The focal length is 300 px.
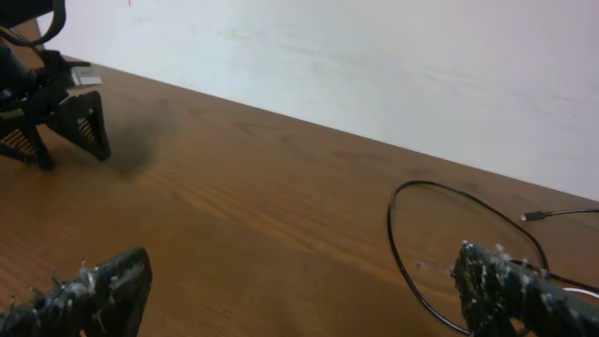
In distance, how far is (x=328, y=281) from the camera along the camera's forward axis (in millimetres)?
303

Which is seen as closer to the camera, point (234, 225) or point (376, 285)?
point (376, 285)

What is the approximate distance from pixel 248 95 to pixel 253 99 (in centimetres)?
1.4

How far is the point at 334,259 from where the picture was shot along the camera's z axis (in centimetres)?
32.8

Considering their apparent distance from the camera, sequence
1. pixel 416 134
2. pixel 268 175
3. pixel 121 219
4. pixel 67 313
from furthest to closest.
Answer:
1. pixel 416 134
2. pixel 268 175
3. pixel 121 219
4. pixel 67 313

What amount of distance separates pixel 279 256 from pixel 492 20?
1.518 ft

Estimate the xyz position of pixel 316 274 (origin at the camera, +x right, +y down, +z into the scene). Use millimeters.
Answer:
(20, 109, 308)

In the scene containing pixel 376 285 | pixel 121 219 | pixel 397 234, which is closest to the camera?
pixel 376 285

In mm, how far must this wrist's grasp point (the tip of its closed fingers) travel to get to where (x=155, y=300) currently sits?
222

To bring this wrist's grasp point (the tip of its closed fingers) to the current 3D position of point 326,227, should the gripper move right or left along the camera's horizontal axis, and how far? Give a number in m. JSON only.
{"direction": "right", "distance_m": 0.036}

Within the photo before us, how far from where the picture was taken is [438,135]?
552 mm

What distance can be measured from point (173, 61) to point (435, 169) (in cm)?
60.9

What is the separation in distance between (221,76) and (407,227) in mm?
502

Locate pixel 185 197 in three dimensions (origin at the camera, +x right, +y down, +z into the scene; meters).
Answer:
(-0.141, 0.038, 0.385)

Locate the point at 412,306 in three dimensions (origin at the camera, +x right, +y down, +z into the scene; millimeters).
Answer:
(111, 134, 290)

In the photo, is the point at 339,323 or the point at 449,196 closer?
the point at 339,323

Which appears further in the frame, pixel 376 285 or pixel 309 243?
pixel 309 243

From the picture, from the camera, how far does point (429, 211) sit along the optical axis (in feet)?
1.397

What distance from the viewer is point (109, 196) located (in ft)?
1.213

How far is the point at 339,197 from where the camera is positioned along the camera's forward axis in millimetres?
426

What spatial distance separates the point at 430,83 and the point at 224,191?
1.273 feet

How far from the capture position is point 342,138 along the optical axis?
1.940 feet

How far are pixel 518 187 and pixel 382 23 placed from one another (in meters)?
0.361

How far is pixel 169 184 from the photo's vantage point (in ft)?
1.319

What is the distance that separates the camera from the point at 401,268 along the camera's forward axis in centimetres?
32.8

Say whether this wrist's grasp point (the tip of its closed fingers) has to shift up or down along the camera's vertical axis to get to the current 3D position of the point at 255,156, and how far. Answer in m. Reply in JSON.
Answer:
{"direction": "up", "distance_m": 0.052}

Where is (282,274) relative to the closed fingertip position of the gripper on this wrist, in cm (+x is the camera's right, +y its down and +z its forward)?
(-1.4, 7.2, 20.7)
